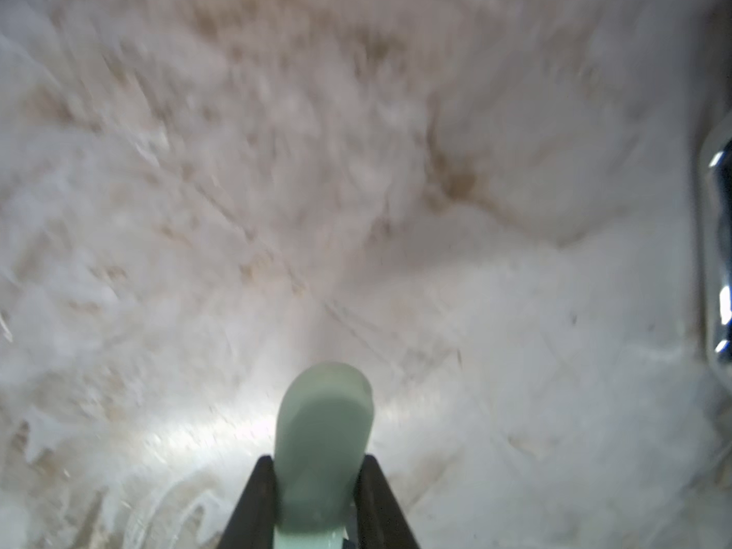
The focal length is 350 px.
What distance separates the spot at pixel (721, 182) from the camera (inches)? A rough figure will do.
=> Roughly 6 in.
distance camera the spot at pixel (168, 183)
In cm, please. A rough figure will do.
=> 14 cm, roughly.
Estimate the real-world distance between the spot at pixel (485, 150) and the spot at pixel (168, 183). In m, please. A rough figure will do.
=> Somewhere around 0.13 m.
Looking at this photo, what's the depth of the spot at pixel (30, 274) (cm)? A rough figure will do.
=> I'd estimate 14 cm.
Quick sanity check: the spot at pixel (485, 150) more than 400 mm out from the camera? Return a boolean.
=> False
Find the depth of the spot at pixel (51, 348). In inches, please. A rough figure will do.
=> About 6 in.
